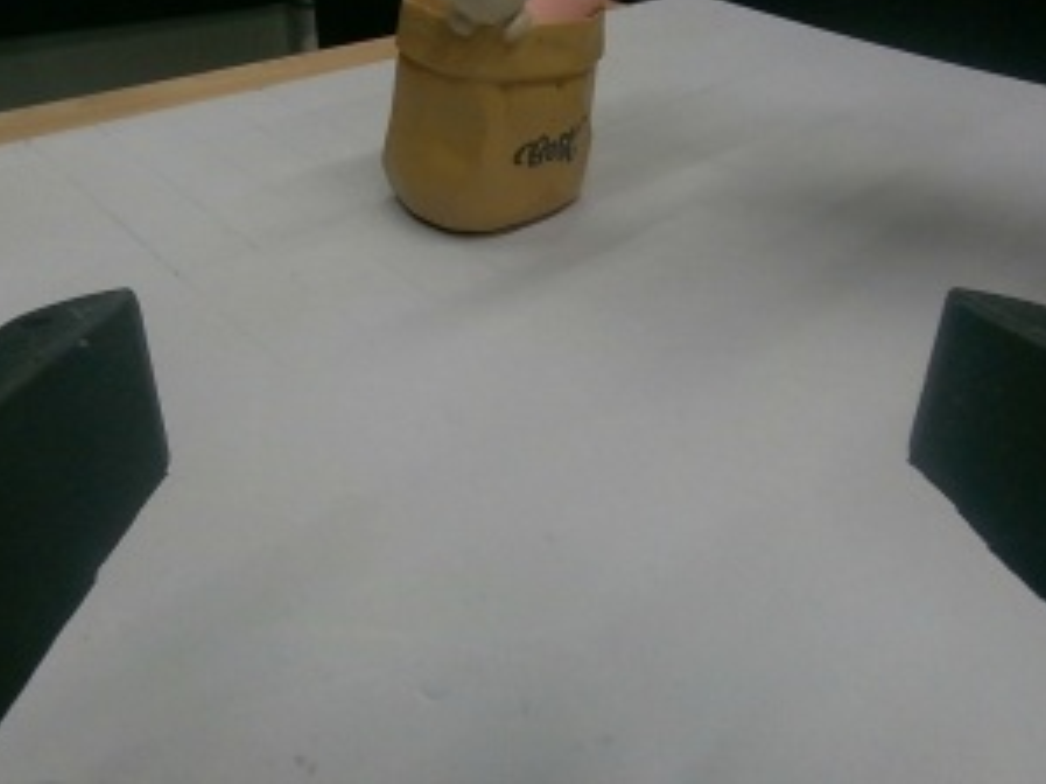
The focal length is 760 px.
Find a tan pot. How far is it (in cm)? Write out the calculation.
Location: (491, 96)
Edges: (475, 234), (500, 36)
Apparent size = sqrt((500 - 475)**2 + (234 - 36)**2) = 200 px
Real size ~ 7.2 cm
Distance = focal length * real size / apparent size = 760 * 7.2 / 200 = 27.4 cm
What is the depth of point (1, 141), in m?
0.348
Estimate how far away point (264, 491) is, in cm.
19.0
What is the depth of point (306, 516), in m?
0.184
